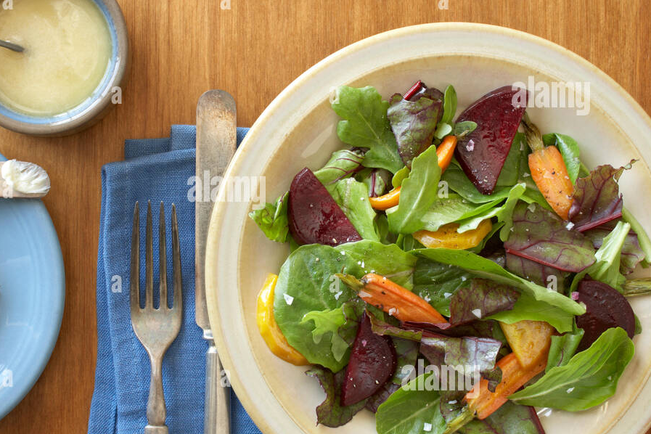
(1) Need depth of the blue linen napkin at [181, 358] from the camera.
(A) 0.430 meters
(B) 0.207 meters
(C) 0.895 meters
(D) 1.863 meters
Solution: A
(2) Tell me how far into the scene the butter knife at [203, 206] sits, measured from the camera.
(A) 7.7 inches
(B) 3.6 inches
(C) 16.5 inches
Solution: C
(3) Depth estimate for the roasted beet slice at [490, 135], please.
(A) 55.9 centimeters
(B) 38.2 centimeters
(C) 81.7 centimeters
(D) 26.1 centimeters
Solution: B
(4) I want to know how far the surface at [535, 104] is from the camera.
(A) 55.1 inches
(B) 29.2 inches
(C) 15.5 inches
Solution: C
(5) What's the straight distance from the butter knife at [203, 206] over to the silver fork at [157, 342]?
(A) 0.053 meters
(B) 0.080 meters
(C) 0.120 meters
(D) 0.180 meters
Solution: B
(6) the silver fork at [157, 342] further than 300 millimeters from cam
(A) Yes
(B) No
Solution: A
